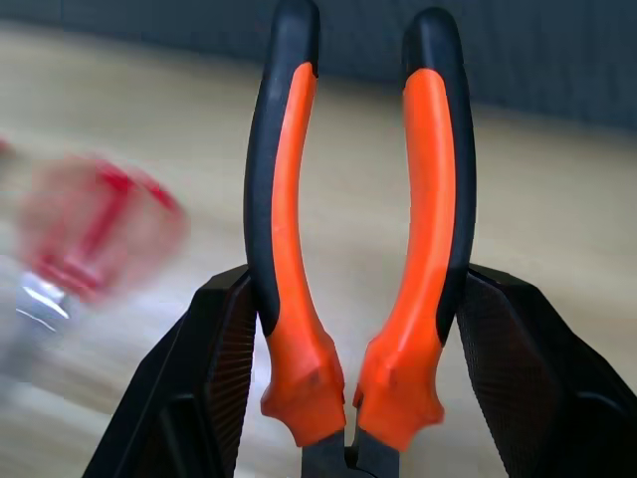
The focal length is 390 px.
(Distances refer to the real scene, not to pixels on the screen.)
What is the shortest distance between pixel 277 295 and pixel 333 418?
29 mm

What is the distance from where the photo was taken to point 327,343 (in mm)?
85

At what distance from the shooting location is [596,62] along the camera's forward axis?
0.206 m

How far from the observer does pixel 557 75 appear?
0.717 feet

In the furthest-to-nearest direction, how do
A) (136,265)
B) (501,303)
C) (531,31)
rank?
(136,265) → (531,31) → (501,303)

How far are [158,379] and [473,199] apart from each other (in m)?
0.071

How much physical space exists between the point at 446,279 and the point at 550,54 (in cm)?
19.4

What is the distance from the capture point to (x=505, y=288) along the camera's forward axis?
0.255ft

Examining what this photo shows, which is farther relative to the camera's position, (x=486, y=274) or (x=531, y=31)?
(x=531, y=31)

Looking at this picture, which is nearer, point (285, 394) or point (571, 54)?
point (285, 394)

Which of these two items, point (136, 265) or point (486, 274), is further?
point (136, 265)

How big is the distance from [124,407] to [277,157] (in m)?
0.055

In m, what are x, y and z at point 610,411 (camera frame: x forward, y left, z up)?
(0.058, -0.045, -0.026)

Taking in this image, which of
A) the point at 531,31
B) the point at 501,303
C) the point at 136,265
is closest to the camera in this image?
the point at 501,303

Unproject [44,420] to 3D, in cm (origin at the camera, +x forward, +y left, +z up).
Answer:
(20.0, 14.0, -9.4)

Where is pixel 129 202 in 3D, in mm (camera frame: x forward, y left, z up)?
(254, 120, 23)

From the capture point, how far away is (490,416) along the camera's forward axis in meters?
0.079

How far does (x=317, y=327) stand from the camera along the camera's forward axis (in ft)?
0.276

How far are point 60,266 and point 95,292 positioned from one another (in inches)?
1.22

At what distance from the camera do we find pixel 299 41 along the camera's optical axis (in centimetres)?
8.7

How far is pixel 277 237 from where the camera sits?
3.31 inches

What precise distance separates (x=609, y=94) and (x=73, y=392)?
33.9 cm

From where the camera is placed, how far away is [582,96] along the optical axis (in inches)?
8.89
